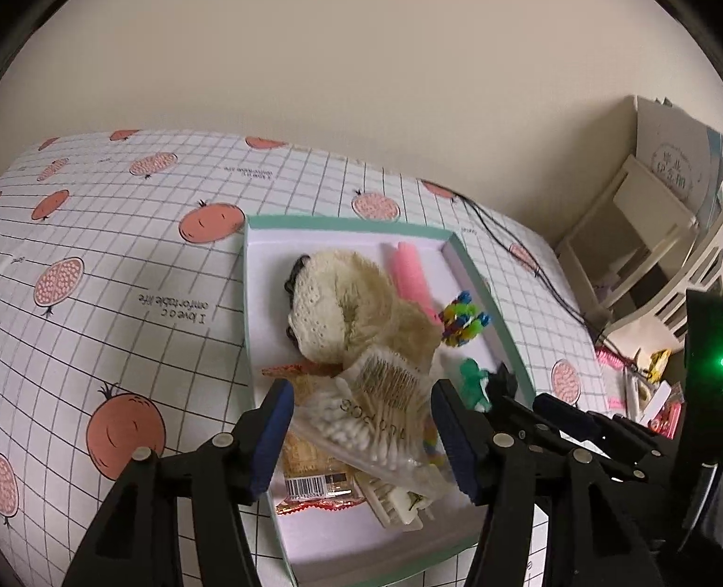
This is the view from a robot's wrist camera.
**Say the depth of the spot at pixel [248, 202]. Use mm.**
Around 295 millimetres.

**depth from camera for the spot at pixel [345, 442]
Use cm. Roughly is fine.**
Maybe 13 centimetres.

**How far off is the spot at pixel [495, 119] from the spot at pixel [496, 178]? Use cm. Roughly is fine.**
Close to 12 centimetres.

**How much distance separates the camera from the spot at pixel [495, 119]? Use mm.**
Its depth is about 396 millimetres.

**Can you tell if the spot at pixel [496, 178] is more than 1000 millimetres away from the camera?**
No

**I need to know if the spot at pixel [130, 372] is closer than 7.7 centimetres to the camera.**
No

